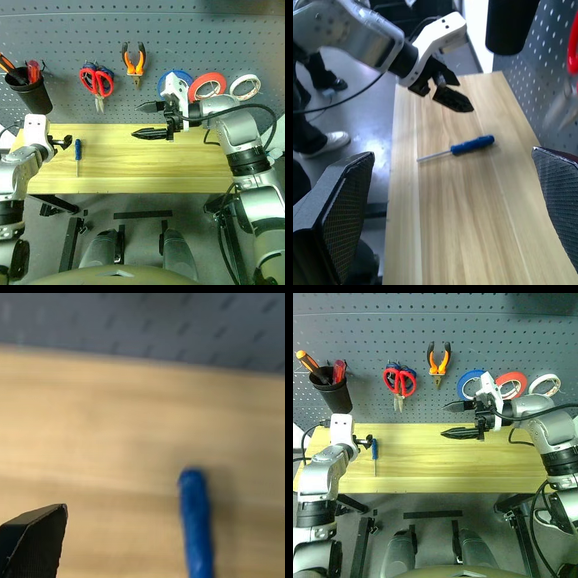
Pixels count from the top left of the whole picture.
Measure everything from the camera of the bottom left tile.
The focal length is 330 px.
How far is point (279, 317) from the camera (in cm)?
20.3
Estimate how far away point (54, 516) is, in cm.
9.3
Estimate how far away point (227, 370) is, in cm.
24.3
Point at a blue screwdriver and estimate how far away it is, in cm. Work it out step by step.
Position in the image: (197, 538)
Edge pixels: (189, 577), (213, 575)
Size in pixels = sqrt((213 - 189)**2 + (577 - 575)**2) = 24 px
Real size ~ 1.4 cm
Depth = focal length * real size / size in pixels = 330 * 1.4 / 24 = 19.2 cm
